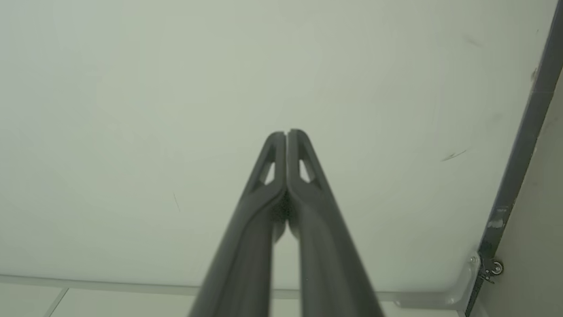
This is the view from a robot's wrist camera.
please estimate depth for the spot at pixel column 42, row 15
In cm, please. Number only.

64.0

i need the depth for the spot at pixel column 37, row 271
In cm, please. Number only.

106.9

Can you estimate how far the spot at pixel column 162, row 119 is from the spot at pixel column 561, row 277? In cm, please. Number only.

93.1

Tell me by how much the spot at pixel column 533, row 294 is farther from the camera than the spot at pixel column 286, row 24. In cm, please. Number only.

13.5

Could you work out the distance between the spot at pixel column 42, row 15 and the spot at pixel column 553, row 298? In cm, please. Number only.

122.2

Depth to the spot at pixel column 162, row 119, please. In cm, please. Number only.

77.1

